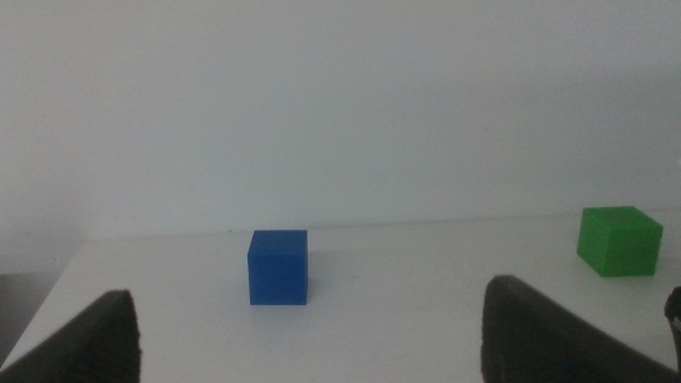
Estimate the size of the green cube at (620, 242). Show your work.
True size ≈ 7.0 cm
Opposite edges: (620, 206), (620, 276)
Size in the image = 276 - 206 = 70 px
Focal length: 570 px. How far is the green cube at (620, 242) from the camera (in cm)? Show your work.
Depth = focal length × true size / size in the image = 570 × 7.0 / 70 = 57.0 cm
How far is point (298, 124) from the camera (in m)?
0.630
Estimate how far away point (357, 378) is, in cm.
42.2
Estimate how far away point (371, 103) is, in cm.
62.5
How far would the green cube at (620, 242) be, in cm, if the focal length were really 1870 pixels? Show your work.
Depth = focal length × true size / size in the image = 1870 × 7.0 / 70 = 187.0 cm
